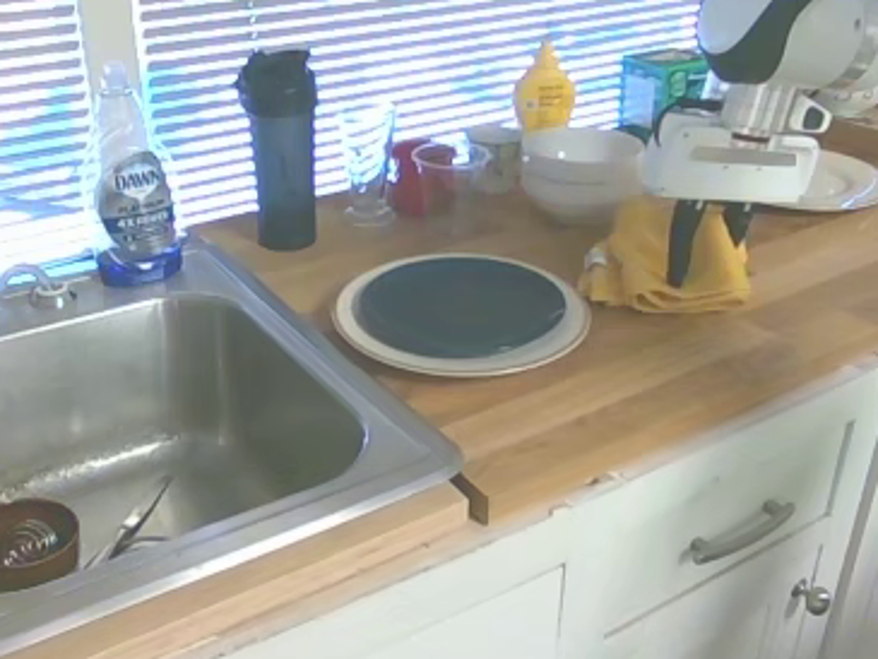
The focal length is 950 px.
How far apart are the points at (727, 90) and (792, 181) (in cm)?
14.2
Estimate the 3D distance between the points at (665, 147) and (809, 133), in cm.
16.5
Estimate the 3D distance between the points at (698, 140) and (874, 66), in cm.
16.1
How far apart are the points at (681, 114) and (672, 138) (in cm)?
2.8
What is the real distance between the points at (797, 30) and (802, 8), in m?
0.022
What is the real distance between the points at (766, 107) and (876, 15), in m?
0.131
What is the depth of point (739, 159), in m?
0.946
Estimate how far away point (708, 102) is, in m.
0.924
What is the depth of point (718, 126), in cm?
91.9
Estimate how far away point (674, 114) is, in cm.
91.2
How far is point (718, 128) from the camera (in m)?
0.919
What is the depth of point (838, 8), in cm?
77.9
